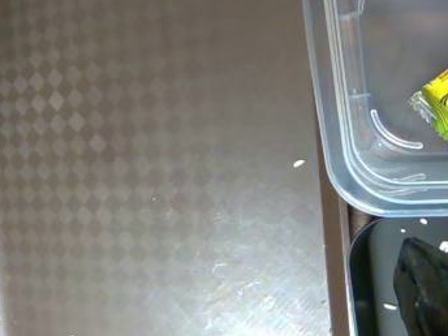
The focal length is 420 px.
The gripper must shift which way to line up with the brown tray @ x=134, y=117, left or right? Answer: left
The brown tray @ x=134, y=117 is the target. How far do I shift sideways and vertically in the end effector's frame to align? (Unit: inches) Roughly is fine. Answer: left: 1, down: 2
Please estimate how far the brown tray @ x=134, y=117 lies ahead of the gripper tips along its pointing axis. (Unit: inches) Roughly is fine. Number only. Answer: 8
